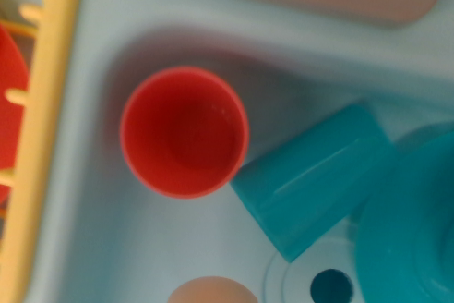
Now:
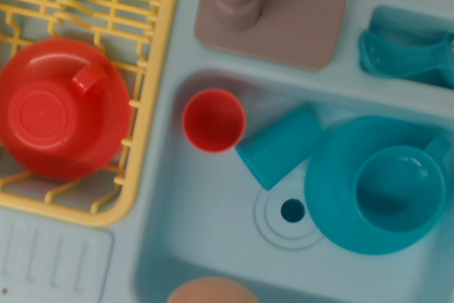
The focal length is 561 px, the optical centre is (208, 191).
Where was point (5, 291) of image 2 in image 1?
out of view
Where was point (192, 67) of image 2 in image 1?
[138, 23]
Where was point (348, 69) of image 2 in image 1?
out of view
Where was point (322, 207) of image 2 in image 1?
[388, 288]
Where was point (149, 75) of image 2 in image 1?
[44, 37]
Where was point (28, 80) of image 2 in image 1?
out of view
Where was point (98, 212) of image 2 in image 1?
out of view
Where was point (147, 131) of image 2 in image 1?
[43, 155]
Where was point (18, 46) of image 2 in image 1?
out of view
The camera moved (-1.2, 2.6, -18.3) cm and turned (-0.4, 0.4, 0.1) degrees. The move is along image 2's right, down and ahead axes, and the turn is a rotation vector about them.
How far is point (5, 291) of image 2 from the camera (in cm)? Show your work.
Match in image 1: out of view, so can't triangulate
Depth by eye ≈ 38.1 cm
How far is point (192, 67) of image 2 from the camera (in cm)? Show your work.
Match in image 1: (138, 23)
Lens distortion: small
Without the rotation = (138, 23) rotated by (0.4, -0.4, -0.1) degrees = (134, 19)
Parallax in x = 134 - 192 = -58 px
Pixels from centre = 134 - 208 = -74 px
Depth = (focal length · move right - pixels from centre · move ahead) / parallax = (561 · (-1.2) - (-74) · (-18.3)) / (-58) = (-673.2 - 1354.2) / (-58) = -2027.4 / (-58) = 35.0 cm
